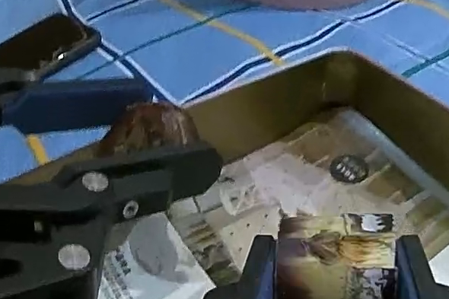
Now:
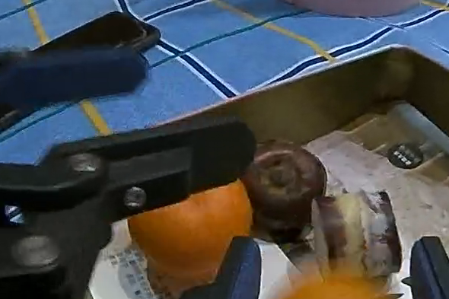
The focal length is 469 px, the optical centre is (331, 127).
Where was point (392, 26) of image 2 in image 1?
[344, 20]
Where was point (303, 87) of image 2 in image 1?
[232, 99]
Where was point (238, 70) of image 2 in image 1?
[177, 75]
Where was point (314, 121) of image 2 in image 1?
[251, 133]
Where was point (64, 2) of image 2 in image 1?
[7, 5]
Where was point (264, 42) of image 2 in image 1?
[207, 42]
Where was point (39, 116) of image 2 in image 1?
out of view
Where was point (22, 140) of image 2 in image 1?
out of view
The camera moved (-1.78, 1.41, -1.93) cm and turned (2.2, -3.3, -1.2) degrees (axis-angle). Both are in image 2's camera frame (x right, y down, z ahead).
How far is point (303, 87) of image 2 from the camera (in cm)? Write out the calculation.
Match in image 1: (232, 99)
Lens distortion: small
Without the rotation = (232, 99) rotated by (-2.2, 3.3, 1.2) degrees = (260, 115)
Shift in x = 260 - 303 = -43 px
Pixels from centre = 260 - 331 = -71 px
Depth = (focal length * move right - pixels from centre * move ahead) / shift = (469 * (-1.78) - (-71) * (-1.93)) / (-43) = (-834.82 - 137.03) / (-43) = -971.85 / (-43) = 22.6 cm
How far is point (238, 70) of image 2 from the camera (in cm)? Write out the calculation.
Match in image 1: (177, 75)
Lens distortion: too large to triangulate
Estimated depth ≈ 30.7 cm
